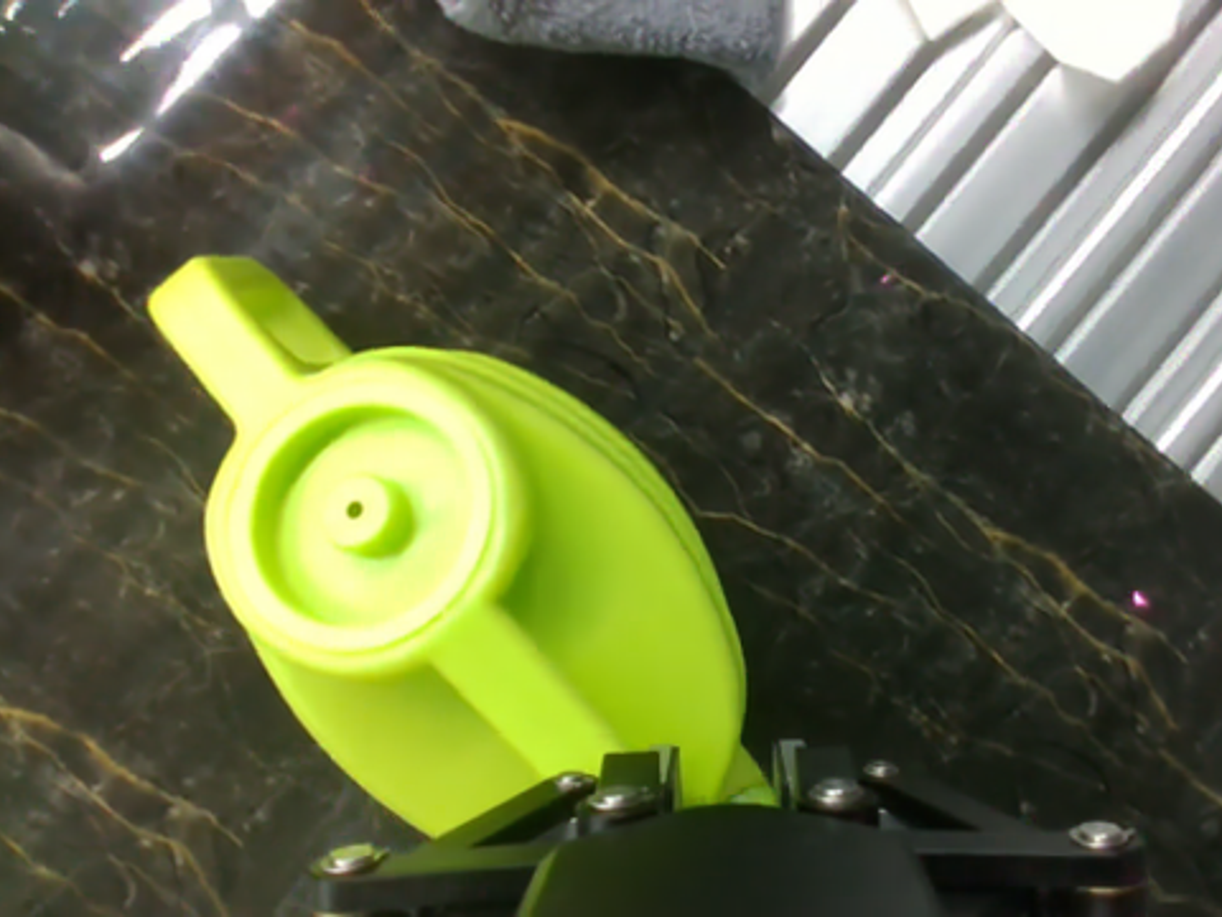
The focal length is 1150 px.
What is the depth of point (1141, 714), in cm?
49.2
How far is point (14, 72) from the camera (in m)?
0.44
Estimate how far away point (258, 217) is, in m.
0.45
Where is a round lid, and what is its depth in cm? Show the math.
Position in the image: (365, 533)
Endpoints: (237, 611), (489, 424)
Apparent span = sqrt((489 - 237)^2 + (611 - 424)^2) = 314 px
Real span ≈ 7.8 cm
Distance = focal length * real span / apparent span = 1150 * 7.8 / 314 = 28.6 cm
